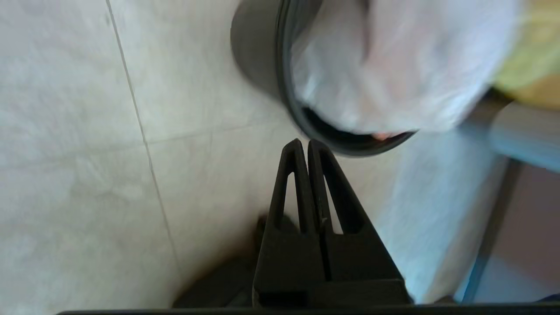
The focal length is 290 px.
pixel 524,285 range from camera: 106.1 cm.
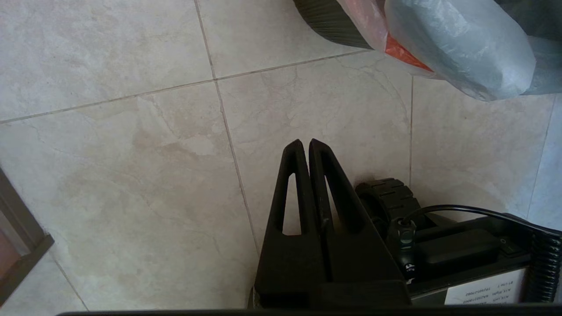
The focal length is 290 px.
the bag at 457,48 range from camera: 14.6 cm.
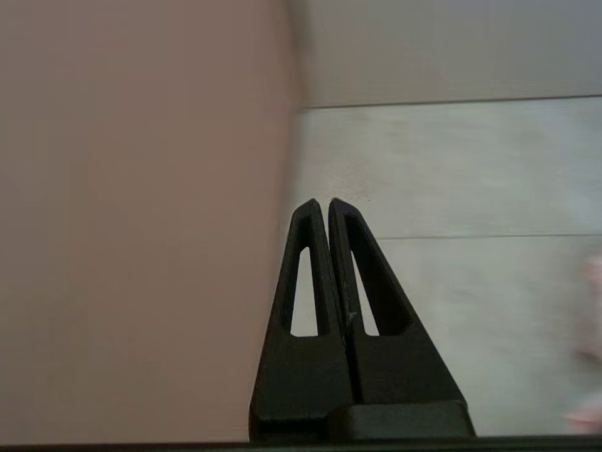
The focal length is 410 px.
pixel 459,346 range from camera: 76.0 cm.
